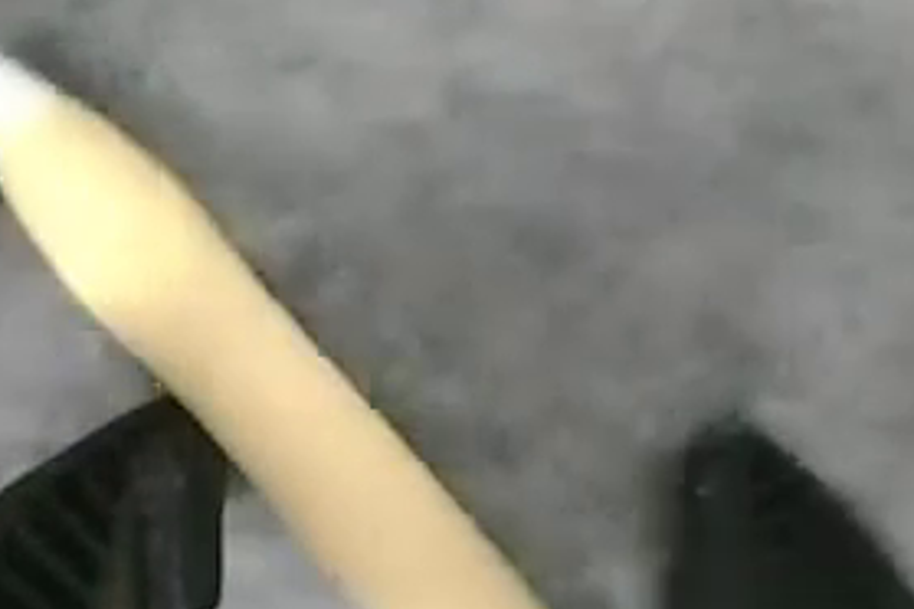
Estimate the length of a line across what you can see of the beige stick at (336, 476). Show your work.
Real size ≈ 1.1 cm
Endpoints: (287, 522), (391, 427)
Apparent size = sqrt((391 - 287)^2 + (522 - 427)^2) = 141 px
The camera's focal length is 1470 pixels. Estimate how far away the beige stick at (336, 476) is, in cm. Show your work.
Depth = focal length * real size / apparent size = 1470 * 1.1 / 141 = 11.5 cm
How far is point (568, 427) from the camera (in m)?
0.12
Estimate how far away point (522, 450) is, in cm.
11.8
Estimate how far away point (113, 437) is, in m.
0.11
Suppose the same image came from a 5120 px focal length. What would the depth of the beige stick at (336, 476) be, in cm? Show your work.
Depth = focal length * real size / apparent size = 5120 * 1.1 / 141 = 39.9 cm
